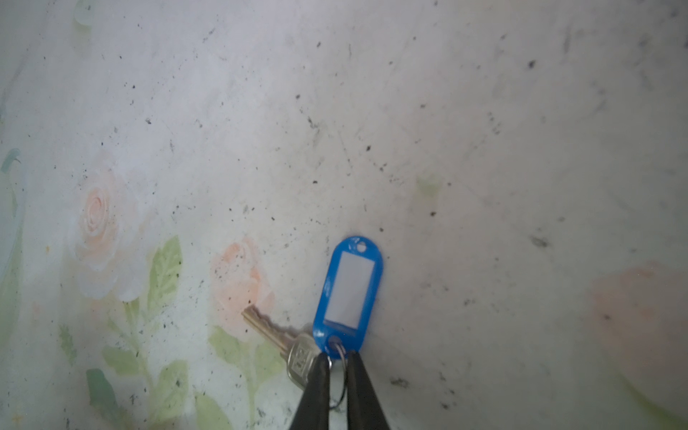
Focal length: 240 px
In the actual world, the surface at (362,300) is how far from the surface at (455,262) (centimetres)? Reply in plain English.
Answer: The segment joining the surface at (362,300) and the surface at (455,262) has a length of 3.8cm.
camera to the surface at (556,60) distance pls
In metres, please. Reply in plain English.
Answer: The surface at (556,60) lies at roughly 0.078m from the camera.
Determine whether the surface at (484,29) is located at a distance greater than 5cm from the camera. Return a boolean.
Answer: True
